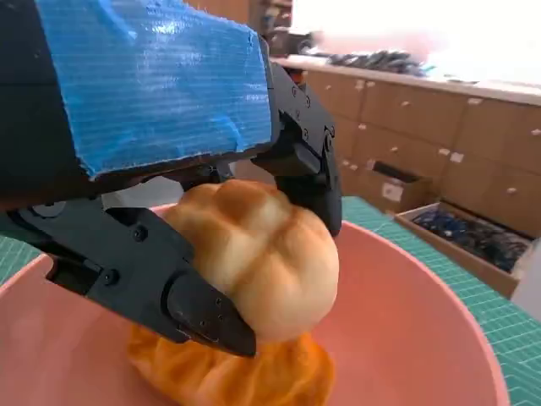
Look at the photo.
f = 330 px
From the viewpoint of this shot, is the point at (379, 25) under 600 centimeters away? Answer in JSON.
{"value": true}

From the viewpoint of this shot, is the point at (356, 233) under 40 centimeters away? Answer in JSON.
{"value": true}

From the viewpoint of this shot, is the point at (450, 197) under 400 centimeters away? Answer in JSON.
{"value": true}

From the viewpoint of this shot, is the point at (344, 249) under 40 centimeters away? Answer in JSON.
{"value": true}

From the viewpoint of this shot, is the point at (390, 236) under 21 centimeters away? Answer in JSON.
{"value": false}

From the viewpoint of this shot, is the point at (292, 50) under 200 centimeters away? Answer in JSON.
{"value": false}

